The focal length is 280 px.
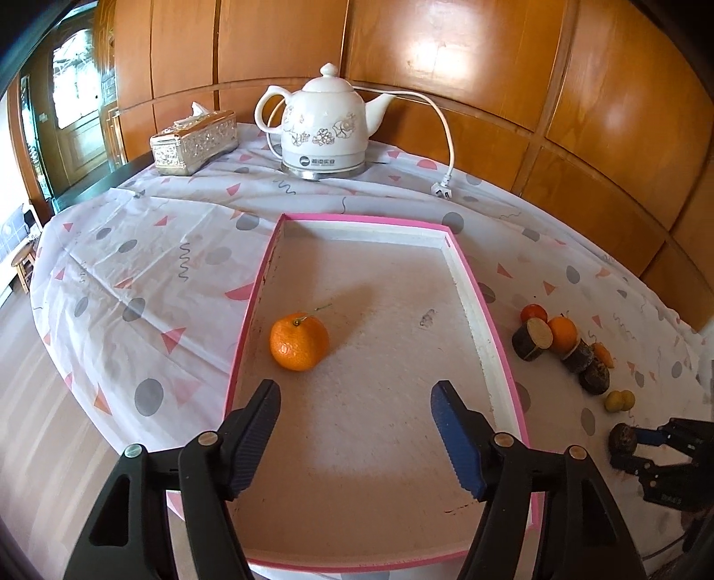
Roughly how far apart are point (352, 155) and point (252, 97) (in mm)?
373

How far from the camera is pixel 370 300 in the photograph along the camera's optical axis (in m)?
0.242

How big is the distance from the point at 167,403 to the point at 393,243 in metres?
0.270

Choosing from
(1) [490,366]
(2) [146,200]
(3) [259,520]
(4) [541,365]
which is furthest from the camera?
(2) [146,200]

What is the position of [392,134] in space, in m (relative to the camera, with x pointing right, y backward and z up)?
(0.073, -0.449, 0.341)

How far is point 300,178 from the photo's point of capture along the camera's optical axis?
400 mm

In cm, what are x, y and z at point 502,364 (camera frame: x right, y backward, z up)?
(10.9, -18.0, -4.0)

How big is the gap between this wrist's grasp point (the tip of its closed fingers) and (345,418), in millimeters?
56

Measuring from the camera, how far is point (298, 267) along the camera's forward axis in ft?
0.853

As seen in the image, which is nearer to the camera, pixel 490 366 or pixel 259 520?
pixel 259 520

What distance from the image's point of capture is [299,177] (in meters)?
0.406

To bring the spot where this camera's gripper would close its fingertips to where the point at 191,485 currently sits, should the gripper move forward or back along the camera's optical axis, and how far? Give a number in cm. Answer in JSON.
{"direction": "back", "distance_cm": 8.1}

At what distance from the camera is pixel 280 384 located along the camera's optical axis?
182 mm

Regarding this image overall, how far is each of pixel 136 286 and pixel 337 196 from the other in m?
0.268

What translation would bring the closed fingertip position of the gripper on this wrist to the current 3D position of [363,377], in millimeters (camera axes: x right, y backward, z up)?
(6, -63, -13)

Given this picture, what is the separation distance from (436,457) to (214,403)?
15.7 centimetres

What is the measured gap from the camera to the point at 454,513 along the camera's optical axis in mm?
133

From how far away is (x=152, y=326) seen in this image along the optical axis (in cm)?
19.9

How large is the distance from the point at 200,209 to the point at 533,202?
57.2 centimetres

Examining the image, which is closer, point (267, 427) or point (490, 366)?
point (267, 427)

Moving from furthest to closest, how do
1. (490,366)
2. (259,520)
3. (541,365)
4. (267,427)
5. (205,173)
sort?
(205,173) → (541,365) → (490,366) → (259,520) → (267,427)

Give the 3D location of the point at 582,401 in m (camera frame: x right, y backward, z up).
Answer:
(0.233, -0.198, -0.093)

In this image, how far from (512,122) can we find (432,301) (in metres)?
0.395

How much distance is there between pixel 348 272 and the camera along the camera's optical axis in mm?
262

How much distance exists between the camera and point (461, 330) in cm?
23.1

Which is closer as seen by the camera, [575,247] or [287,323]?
[287,323]

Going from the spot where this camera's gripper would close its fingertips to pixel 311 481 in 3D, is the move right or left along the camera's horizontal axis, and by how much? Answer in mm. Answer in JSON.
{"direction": "left", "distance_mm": 26}
